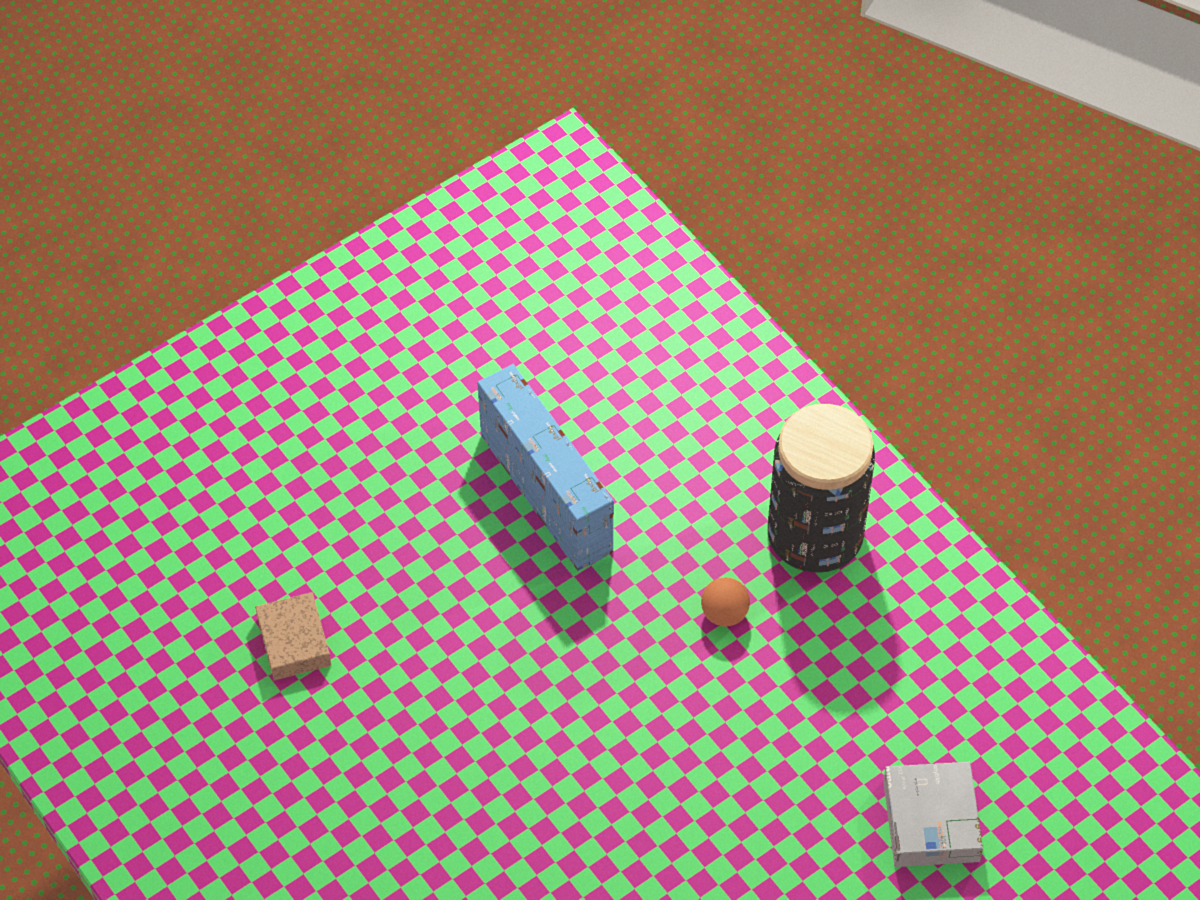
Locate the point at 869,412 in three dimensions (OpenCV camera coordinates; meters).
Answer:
(0.326, -0.045, 3.456)

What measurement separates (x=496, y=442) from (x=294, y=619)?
248 mm

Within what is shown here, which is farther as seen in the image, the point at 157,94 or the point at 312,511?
the point at 157,94

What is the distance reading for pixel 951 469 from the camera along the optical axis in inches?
134.32

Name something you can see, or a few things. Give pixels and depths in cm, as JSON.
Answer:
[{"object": "box", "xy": [293, 636], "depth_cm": 247.1}]

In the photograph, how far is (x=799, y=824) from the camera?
239.8cm

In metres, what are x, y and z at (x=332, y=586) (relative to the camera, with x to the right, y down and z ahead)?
(-0.236, 0.121, 2.524)

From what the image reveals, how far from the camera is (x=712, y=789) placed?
2.42 metres

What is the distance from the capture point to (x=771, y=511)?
250.0 cm

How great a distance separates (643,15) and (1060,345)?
2.420ft

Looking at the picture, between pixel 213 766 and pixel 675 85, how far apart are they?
5.125 ft

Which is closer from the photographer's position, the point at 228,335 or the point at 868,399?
the point at 228,335

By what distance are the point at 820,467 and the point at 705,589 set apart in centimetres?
16.1

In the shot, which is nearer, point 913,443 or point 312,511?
point 312,511

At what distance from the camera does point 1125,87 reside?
12.211 ft

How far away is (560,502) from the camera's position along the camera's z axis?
2476 millimetres

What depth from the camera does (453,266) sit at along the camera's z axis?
2.71 metres

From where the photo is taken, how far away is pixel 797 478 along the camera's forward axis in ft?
7.92
